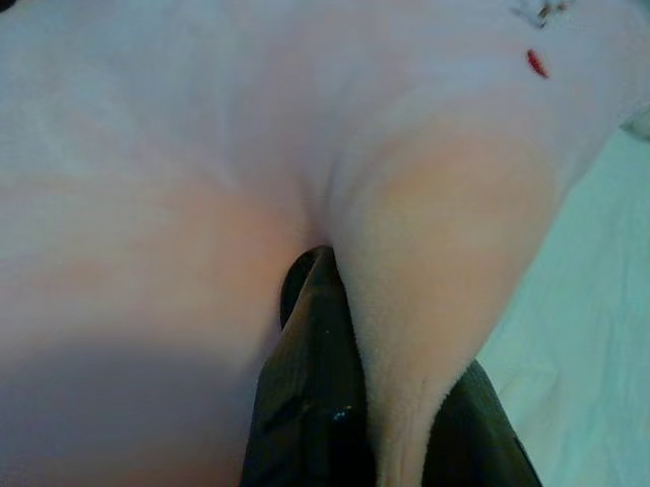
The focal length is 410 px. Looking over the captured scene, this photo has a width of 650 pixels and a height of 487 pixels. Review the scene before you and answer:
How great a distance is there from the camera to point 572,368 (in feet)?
1.141

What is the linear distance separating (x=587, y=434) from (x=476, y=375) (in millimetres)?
340

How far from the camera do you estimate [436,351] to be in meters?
0.060

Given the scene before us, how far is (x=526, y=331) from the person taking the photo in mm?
341

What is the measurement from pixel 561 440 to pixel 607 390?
3.43 inches

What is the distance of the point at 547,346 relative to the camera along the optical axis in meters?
0.346

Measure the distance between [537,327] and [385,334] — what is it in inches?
13.44

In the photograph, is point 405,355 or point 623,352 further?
point 623,352

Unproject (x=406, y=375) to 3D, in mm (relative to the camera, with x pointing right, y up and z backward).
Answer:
(11, -19, -58)

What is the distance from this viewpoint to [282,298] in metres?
0.086

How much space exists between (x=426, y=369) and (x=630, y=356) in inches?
17.61

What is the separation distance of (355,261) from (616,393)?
0.403 metres

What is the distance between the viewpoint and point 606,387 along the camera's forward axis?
358 mm

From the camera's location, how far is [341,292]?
0.216 ft

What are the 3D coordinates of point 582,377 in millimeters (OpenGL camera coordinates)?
(218, -113, -348)

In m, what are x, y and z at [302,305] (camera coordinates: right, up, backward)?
(-0.004, -0.010, -0.067)

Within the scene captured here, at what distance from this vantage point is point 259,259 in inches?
4.17

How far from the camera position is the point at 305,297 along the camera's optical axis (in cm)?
6.8

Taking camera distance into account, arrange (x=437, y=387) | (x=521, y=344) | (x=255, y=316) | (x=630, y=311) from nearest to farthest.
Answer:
1. (x=437, y=387)
2. (x=255, y=316)
3. (x=521, y=344)
4. (x=630, y=311)

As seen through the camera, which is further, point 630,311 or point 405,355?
point 630,311

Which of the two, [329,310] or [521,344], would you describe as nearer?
[329,310]

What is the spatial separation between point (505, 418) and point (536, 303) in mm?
346

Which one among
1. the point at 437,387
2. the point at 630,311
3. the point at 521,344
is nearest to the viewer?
the point at 437,387
